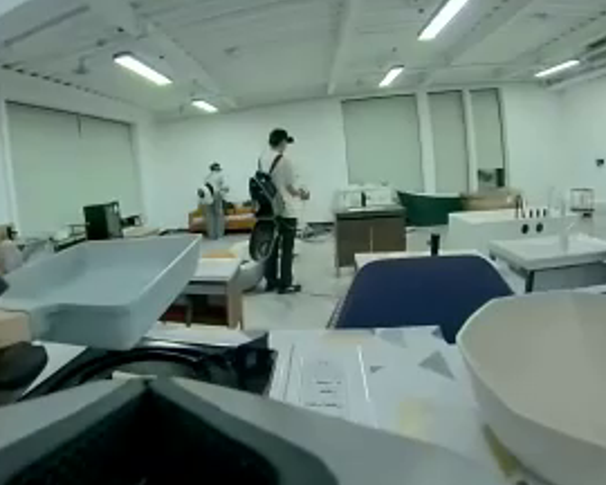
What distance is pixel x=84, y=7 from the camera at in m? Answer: about 2.05 metres
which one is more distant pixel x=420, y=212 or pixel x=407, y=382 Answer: pixel x=420, y=212
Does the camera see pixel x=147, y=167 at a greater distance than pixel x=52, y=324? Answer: yep
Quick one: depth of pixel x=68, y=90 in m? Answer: about 3.71 metres
